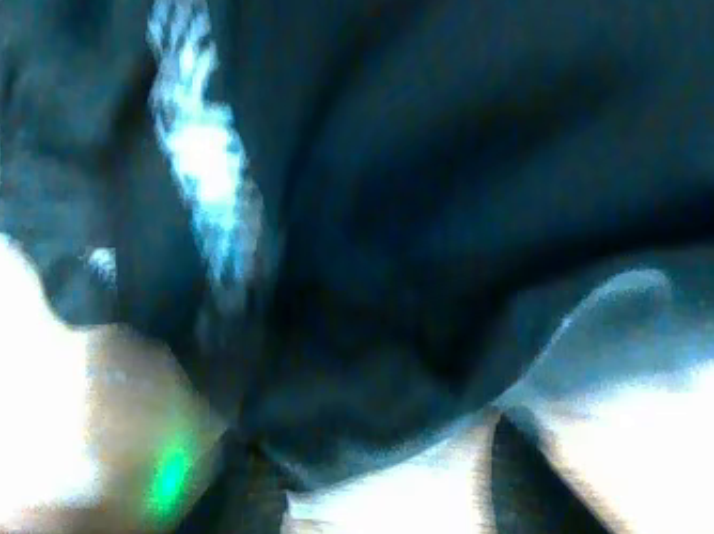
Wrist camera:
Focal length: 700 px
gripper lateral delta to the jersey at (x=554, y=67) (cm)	4 right
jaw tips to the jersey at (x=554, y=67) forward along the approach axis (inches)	3
